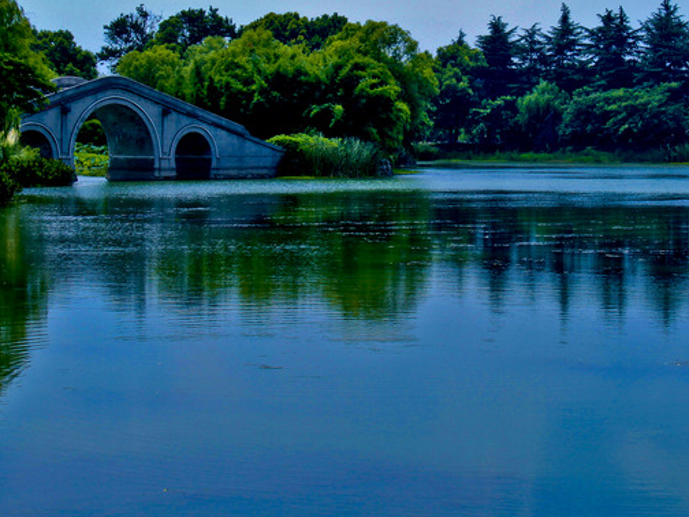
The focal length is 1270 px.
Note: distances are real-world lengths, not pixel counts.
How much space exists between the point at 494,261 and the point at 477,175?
46.1 m

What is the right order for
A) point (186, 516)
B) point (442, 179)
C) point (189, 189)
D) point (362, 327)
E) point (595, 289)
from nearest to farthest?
point (186, 516) → point (362, 327) → point (595, 289) → point (189, 189) → point (442, 179)

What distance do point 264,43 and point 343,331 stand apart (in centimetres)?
6909

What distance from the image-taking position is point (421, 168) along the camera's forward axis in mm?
78312

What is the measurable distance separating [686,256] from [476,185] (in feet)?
105

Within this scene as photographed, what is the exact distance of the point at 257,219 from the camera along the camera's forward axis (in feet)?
94.1

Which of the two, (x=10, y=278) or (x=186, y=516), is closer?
(x=186, y=516)

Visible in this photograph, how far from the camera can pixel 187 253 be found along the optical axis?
19.8 meters

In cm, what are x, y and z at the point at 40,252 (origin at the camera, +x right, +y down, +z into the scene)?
(-471, -10, 1994)

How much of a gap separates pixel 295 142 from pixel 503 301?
4930 cm

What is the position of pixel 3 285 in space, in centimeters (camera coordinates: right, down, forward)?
(-406, 31, 1534)

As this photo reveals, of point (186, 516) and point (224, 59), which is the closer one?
point (186, 516)

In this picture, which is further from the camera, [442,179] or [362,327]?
[442,179]

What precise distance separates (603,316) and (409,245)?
8.91 meters

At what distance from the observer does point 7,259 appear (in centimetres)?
1871

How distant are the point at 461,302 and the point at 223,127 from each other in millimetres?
49852

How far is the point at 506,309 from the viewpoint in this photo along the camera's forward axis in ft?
42.4

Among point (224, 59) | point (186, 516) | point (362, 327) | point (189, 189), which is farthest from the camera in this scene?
point (224, 59)

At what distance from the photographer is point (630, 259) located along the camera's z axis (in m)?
18.2

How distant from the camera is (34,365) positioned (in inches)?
391

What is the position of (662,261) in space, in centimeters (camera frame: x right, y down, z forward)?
(451, 5, 1778)

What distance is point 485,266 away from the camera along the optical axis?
57.4 feet

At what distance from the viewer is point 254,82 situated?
66.4 meters
